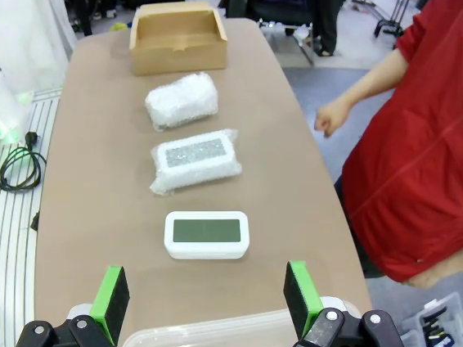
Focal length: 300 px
Straight-line distance, the bare white clock at 207,234 to the open cardboard box at 177,38: 63.8 cm.
Straight-line distance, the plain bubble-wrapped clock at 182,99 to the dark printed label at 194,159: 15.5 cm.
Of the pair the open cardboard box at 177,38 and the dark printed label at 194,159, the one farther out is the open cardboard box.
Measured along its longest side, the plain bubble-wrapped clock at 182,99 is about 15.2 cm.
Looking through the camera, the bare white clock at 207,234 is about 47.3 cm away.
Relative to the camera, the plain bubble-wrapped clock at 182,99 sits at a depth of 60.6 cm.
